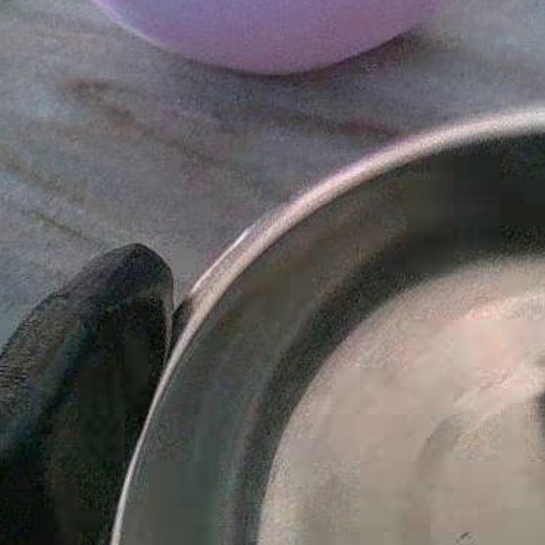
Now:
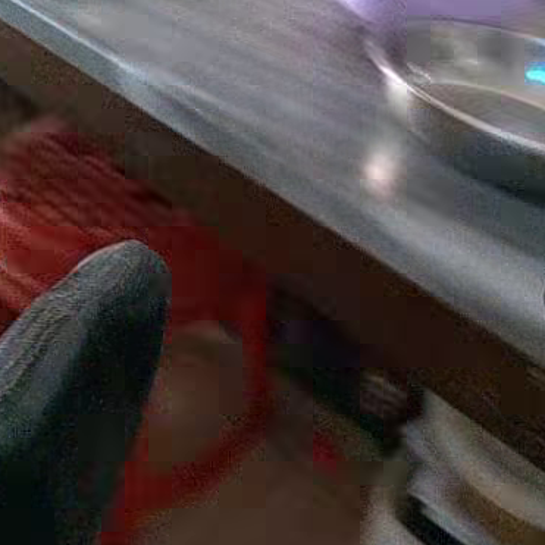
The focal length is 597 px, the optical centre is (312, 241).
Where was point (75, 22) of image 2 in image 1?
out of view
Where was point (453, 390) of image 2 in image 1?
out of view
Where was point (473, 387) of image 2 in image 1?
out of view
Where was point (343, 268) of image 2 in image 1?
out of view
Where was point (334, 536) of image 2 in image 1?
hidden
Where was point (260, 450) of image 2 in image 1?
hidden
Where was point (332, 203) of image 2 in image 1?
out of view
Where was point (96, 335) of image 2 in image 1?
on the gripper
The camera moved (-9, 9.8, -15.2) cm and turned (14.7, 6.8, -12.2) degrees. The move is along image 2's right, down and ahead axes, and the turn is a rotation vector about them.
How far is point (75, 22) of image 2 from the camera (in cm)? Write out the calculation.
Same point in image 1: out of view, so can't triangulate
Depth ~ 28.1 cm
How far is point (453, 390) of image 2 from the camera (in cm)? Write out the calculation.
Same point in image 1: out of view, so can't triangulate
Depth ~ 19.5 cm
